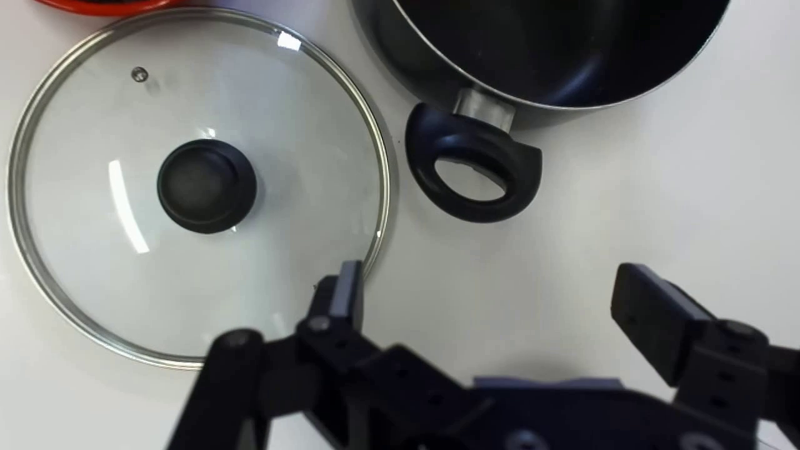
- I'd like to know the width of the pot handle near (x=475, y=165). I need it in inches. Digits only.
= 3.0
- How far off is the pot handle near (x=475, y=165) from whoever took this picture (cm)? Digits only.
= 25.9
